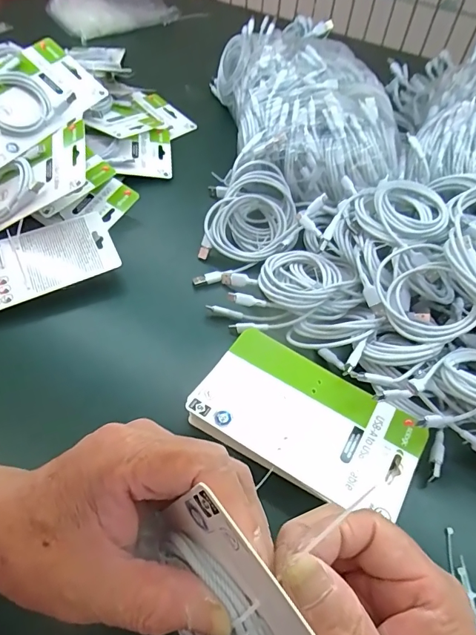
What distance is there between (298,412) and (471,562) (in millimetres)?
166

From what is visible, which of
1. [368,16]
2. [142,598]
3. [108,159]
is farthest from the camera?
[368,16]

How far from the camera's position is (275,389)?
0.369 metres

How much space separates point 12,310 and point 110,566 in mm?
331

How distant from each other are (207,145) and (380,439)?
19.41 inches

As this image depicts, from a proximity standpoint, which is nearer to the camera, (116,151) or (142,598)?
(142,598)

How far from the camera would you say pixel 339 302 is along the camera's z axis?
0.427 metres

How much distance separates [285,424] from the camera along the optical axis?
35.1 centimetres

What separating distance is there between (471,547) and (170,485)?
0.279 metres

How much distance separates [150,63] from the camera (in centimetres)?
89.6

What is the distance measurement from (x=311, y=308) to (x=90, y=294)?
0.235 metres

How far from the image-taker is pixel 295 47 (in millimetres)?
568

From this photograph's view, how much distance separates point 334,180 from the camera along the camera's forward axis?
496 mm

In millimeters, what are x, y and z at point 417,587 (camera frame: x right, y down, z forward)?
(75, 113, 179)

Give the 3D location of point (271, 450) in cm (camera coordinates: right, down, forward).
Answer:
(2.7, 10.5, 33.8)

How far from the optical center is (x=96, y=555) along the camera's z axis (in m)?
0.174

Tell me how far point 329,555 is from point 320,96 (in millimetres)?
484

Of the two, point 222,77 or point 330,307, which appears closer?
point 330,307

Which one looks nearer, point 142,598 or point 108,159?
point 142,598

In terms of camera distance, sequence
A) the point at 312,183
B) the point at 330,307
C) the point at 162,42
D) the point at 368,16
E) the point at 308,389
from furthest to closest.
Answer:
the point at 368,16 → the point at 162,42 → the point at 312,183 → the point at 330,307 → the point at 308,389

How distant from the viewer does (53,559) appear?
0.175 m

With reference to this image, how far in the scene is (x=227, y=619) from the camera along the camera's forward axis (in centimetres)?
16.6

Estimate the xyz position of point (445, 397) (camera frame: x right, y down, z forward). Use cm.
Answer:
(18.2, 7.1, 37.7)
